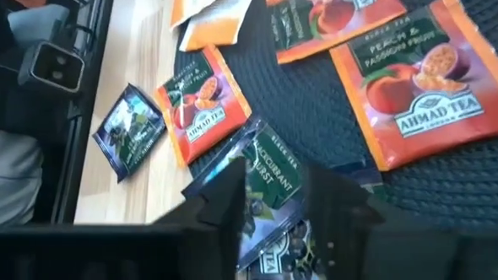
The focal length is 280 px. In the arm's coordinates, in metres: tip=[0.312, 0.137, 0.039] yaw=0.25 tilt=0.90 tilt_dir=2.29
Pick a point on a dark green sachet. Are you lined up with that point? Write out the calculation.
Dark green sachet: at (271, 197)
Spot straight below the gripper: (312, 190)
Error right in the picture ≈ -0.023 m
Error up in the picture ≈ -0.001 m
Picture right, in the arm's axes = (cos(yaw), sin(yaw)) = (cos(0.25), sin(0.25)) = (0.969, 0.247)
Picture up, in the arm's axes = (-sin(yaw), cos(yaw)) = (-0.247, 0.969)
Move = error right × picture right + error up × picture up = -0.023 × (0.969, 0.247) + (-0.001) × (-0.247, 0.969) = (-0.022, -0.007) m
Goal = tip + move = (0.312, 0.137) + (-0.022, -0.007) = (0.290, 0.130) m
Distance to move = √((-0.022)² + (-0.007)²) = 0.023 m
Lined up (within 0.02 m)? 0.023 ≥ 0.02, so no
